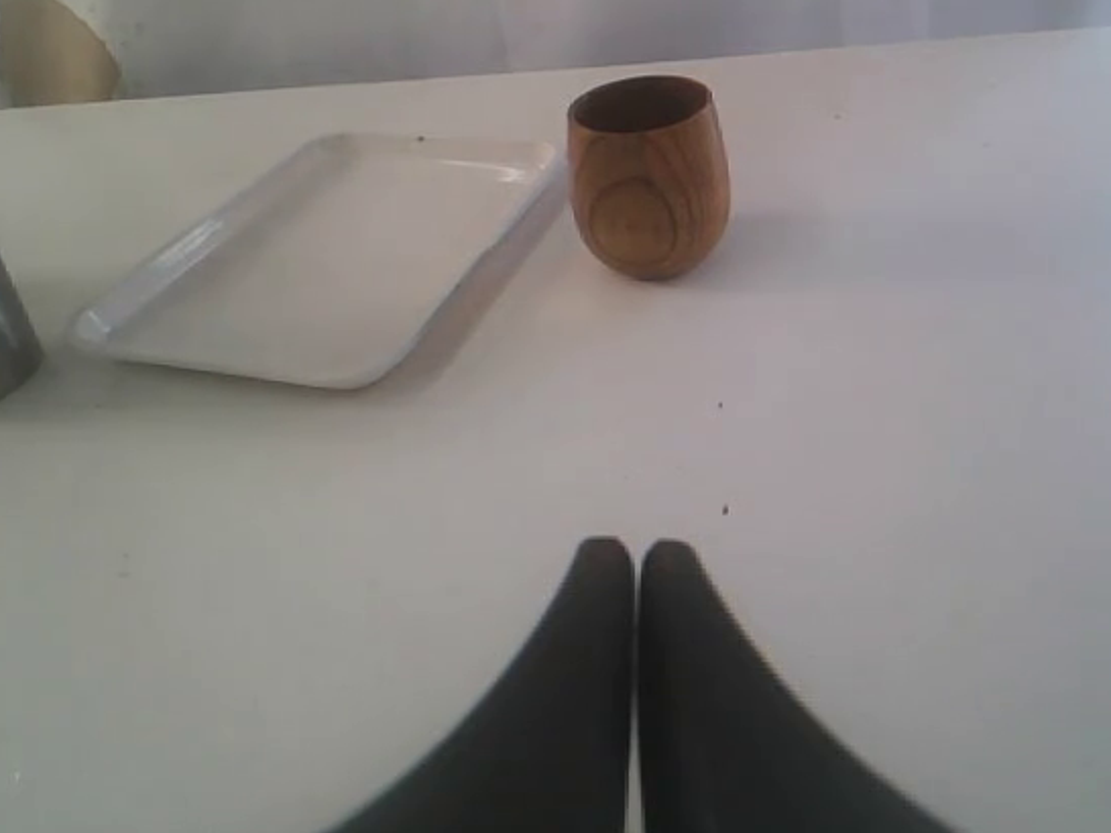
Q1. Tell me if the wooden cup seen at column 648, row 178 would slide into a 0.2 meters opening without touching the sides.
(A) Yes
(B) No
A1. A

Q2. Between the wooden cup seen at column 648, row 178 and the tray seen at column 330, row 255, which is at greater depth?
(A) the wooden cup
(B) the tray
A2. B

